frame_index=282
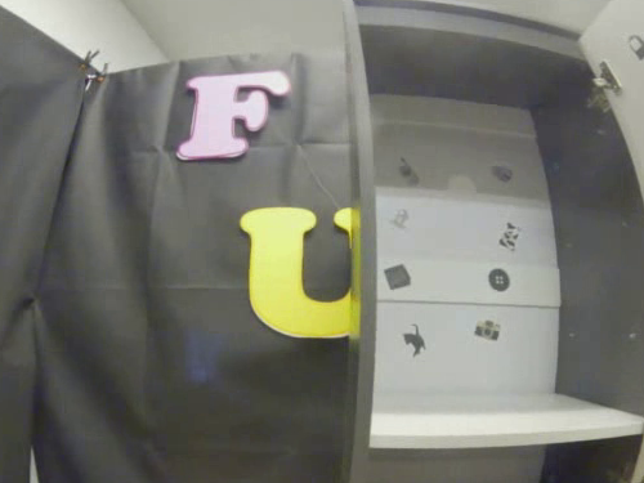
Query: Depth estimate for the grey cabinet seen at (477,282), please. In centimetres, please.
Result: 68.1 centimetres
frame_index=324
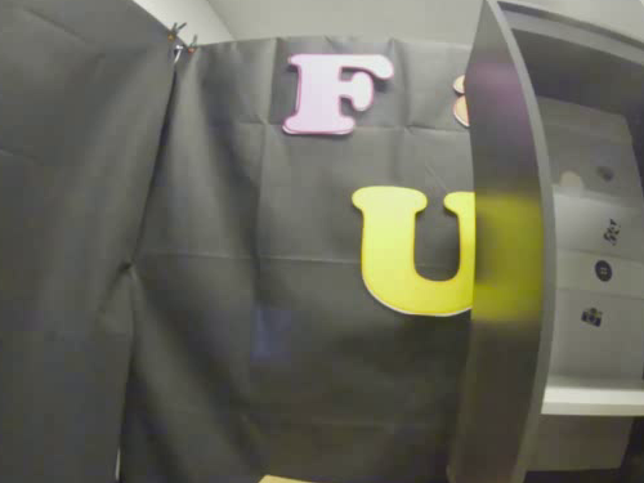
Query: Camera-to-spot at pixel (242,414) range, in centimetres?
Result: 86.9 centimetres
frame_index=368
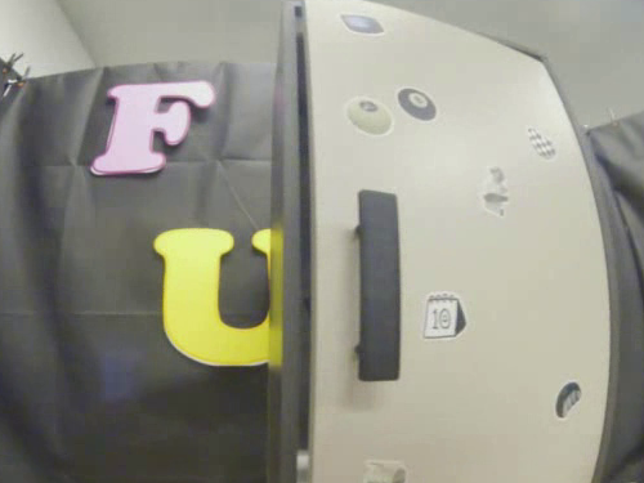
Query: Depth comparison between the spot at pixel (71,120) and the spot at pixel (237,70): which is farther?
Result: the spot at pixel (237,70)
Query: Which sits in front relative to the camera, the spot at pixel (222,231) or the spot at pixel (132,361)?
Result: the spot at pixel (132,361)
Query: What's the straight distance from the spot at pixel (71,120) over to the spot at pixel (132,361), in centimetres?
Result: 79.9 centimetres
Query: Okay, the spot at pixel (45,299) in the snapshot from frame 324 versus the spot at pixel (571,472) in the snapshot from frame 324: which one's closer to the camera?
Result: the spot at pixel (571,472) in the snapshot from frame 324
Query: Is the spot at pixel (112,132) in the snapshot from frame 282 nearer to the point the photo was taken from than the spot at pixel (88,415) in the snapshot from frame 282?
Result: no
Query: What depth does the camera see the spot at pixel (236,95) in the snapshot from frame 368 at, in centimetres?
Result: 114.4 centimetres
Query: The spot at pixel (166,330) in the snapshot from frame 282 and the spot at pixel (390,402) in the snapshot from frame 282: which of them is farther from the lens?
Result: the spot at pixel (166,330) in the snapshot from frame 282
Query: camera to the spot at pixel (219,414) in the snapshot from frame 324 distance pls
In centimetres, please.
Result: 87.7 centimetres
